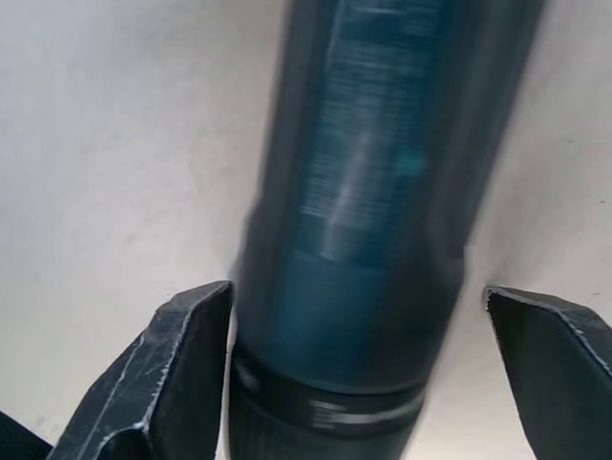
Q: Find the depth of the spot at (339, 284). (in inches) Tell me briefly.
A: 2.7 in.
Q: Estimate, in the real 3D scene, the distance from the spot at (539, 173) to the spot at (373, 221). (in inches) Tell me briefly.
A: 1.5 in or so.
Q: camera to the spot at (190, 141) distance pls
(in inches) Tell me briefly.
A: Around 3.6 in.
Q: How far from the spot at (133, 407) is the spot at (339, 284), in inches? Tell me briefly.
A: ~1.3 in
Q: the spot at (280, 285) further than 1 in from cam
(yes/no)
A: yes
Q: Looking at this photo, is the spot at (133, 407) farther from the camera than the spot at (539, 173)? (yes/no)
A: no
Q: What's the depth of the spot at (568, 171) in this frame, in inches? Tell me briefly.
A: Approximately 3.3 in.
